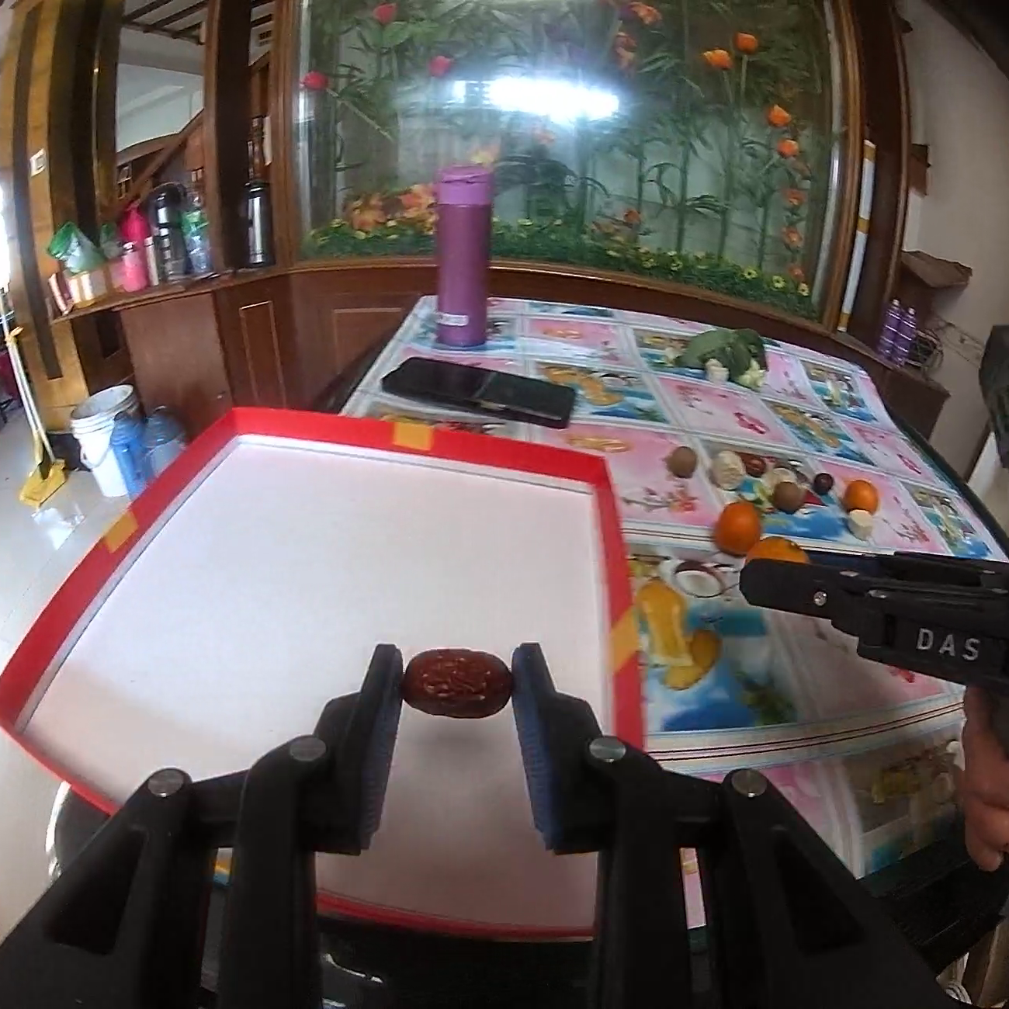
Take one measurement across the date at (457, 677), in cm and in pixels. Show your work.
Real span: about 1.8 cm
Edges: (457, 648), (457, 719)
Span in the image = 719 - 648 = 71 px
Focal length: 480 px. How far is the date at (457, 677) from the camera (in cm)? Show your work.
Depth = focal length * real span / span in the image = 480 * 1.8 / 71 = 12.2 cm
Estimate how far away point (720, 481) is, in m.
0.327
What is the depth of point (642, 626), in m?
0.228
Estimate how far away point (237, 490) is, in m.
0.282
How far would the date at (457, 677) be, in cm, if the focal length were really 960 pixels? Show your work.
Depth = focal length * real span / span in the image = 960 * 1.8 / 71 = 24.3 cm
